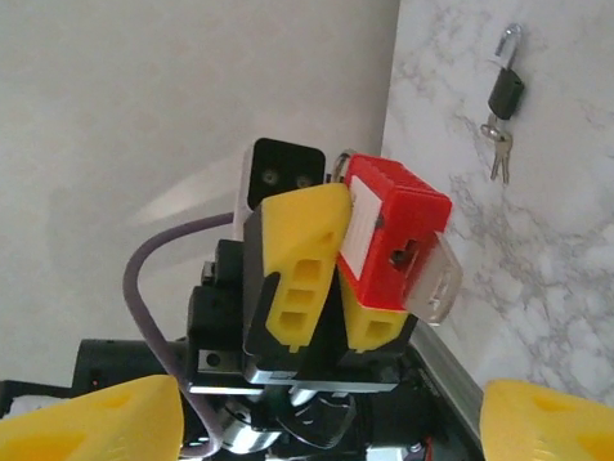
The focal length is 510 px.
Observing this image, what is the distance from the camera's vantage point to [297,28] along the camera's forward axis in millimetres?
660

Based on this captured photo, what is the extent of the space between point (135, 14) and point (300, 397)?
0.556m

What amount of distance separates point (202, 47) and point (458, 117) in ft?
1.177

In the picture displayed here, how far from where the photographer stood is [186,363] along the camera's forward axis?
21.6 centimetres

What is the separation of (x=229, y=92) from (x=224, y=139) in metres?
0.064

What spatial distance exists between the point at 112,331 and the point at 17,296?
0.442 feet

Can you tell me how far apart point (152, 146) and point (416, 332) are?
412mm

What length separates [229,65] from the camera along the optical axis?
659mm

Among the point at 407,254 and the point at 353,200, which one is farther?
the point at 353,200

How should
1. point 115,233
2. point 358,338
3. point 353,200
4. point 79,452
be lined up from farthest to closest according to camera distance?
1. point 115,233
2. point 358,338
3. point 353,200
4. point 79,452

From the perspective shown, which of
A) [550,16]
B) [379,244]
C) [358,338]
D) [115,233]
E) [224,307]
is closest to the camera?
[379,244]

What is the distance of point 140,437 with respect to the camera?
79mm

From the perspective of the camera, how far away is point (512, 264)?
372 millimetres

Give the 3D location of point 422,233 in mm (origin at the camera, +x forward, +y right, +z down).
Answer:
(149, 34, 1)

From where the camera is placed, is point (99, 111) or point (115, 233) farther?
point (115, 233)

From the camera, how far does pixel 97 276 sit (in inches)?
28.43

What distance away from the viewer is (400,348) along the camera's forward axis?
0.211 m

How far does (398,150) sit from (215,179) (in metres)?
0.259

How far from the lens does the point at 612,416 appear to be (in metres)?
0.073

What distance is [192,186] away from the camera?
27.66 inches

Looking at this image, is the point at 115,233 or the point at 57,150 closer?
the point at 57,150

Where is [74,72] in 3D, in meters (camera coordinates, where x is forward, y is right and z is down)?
(0.626, -0.288, -0.195)

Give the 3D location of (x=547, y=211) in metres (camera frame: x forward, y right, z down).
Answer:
(0.332, 0.162, -0.013)
